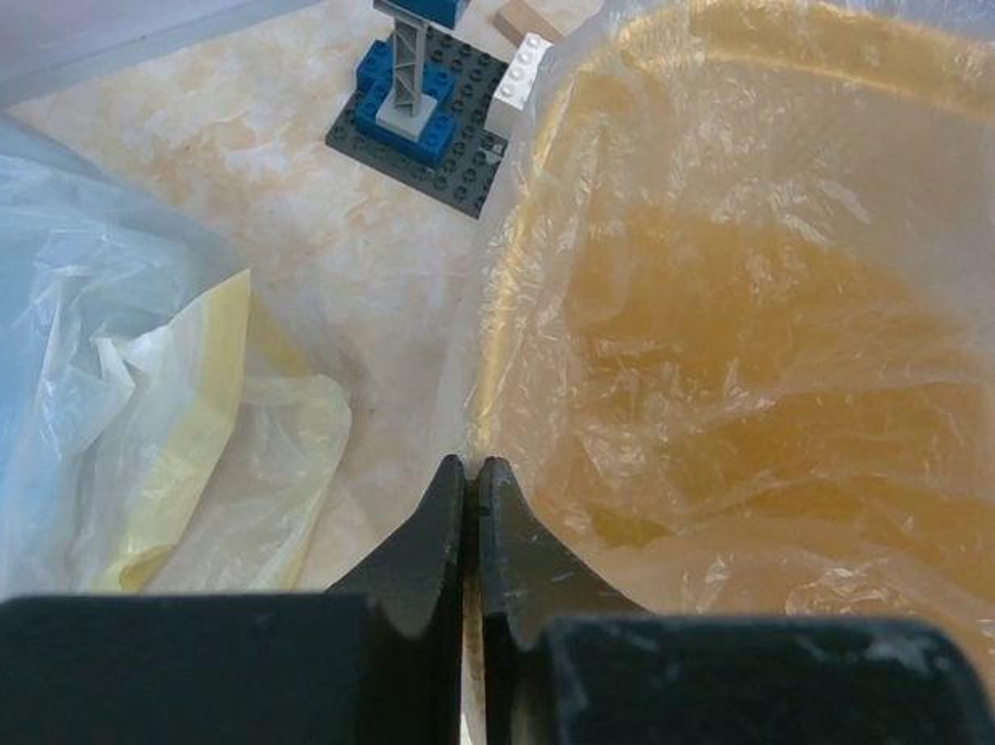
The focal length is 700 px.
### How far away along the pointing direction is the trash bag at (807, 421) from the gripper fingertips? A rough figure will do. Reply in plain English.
Around 7 cm to go.

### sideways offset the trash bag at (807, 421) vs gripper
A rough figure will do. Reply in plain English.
It comes to 12 cm right.

